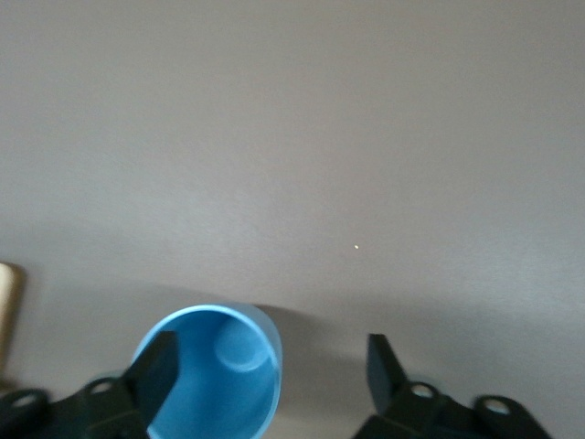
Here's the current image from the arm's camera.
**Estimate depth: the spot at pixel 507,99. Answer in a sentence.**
The spot at pixel 507,99 is at a depth of 0.299 m.

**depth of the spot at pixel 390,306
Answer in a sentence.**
Seen from the camera, the spot at pixel 390,306 lies at a depth of 0.283 m.

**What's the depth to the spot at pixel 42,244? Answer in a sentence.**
The distance from the camera to the spot at pixel 42,244 is 0.301 m.

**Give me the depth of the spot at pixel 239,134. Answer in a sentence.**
The scene depth at the spot at pixel 239,134 is 0.305 m.

